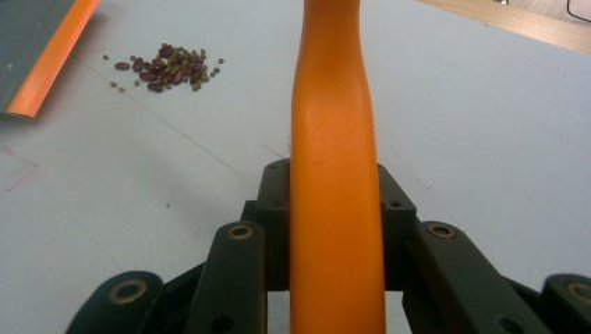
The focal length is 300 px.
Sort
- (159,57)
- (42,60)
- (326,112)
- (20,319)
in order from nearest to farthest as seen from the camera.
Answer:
(326,112) < (20,319) < (42,60) < (159,57)

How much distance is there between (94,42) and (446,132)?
343mm

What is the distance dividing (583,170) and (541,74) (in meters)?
0.105

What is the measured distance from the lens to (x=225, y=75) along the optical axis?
0.273 m

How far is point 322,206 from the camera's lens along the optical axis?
7.6cm

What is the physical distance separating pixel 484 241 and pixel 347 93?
0.515ft

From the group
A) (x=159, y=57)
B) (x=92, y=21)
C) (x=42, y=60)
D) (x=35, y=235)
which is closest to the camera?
(x=35, y=235)

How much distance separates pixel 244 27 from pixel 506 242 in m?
0.299

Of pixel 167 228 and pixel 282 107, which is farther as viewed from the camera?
pixel 282 107

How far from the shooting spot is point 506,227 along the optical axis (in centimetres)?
19.1

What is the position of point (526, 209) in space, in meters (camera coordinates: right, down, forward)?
(0.153, 0.027, 0.197)

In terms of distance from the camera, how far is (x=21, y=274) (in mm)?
176

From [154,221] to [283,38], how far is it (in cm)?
21.6

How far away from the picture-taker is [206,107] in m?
0.250

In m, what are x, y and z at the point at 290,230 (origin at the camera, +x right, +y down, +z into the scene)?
(-0.001, 0.016, 0.078)

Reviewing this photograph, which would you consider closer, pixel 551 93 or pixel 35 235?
pixel 35 235

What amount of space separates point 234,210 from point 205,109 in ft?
0.324

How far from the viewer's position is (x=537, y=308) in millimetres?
61

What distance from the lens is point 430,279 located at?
63 millimetres

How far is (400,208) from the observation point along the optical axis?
0.079 metres

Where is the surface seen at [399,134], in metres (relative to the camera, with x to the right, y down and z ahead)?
(0.081, -0.026, 0.233)

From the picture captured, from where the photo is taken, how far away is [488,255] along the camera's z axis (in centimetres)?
18.1
